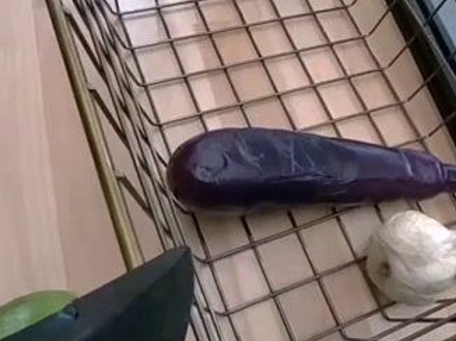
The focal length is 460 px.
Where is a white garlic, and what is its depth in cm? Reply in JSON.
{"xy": [413, 245], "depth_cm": 21.7}
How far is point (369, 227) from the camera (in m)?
0.26
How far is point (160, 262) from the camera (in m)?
0.10
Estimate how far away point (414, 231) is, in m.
0.22
